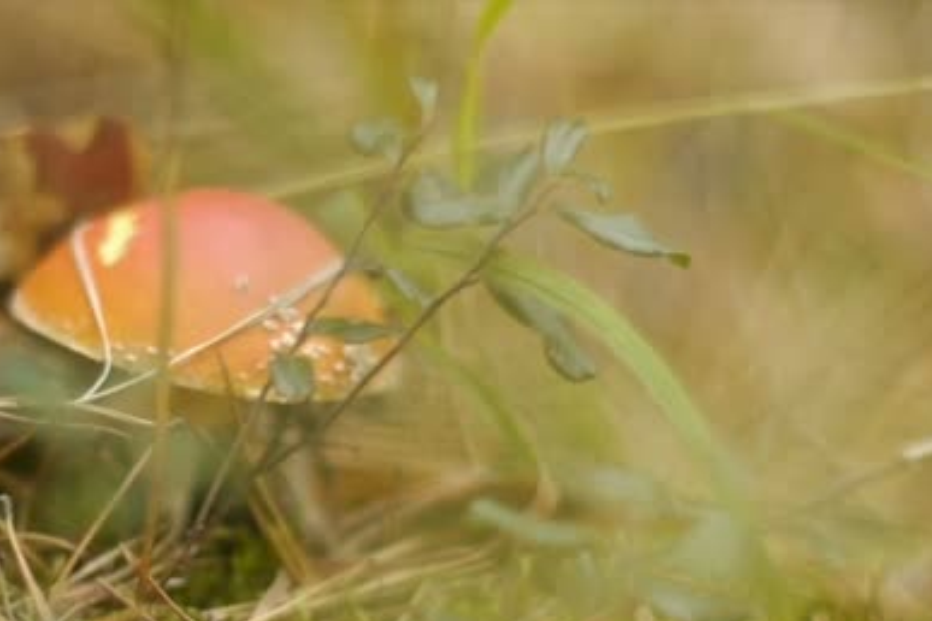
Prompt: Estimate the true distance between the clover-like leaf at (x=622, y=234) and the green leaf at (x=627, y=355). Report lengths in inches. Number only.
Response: 0.9

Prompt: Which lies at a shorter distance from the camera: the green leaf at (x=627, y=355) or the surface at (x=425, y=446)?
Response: green leaf at (x=627, y=355)

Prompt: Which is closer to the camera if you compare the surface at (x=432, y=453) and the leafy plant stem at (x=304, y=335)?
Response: leafy plant stem at (x=304, y=335)

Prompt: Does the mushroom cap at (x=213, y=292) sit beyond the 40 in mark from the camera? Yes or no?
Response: no

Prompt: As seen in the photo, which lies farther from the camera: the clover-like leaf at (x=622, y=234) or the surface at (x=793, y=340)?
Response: surface at (x=793, y=340)

